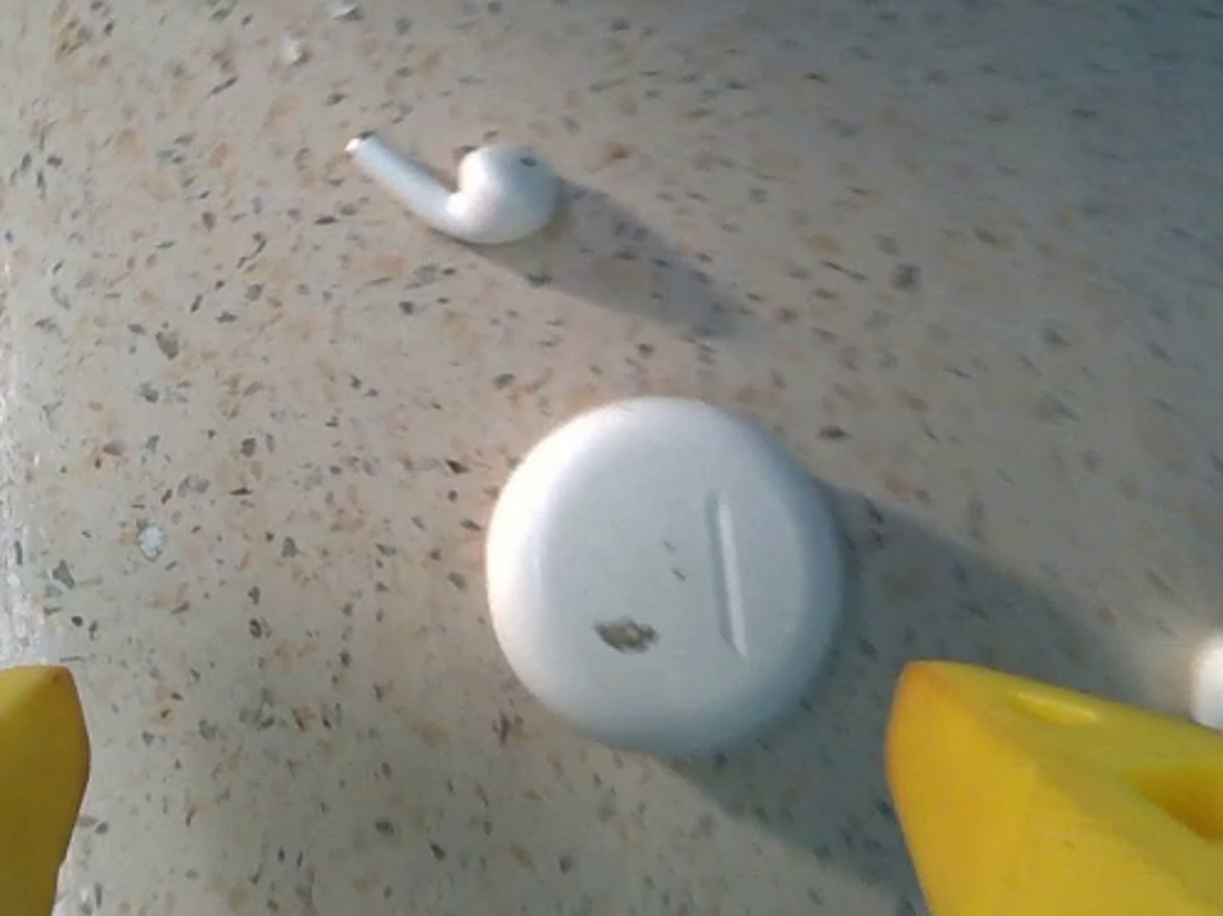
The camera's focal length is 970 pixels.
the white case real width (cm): 4.9
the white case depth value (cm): 12.8
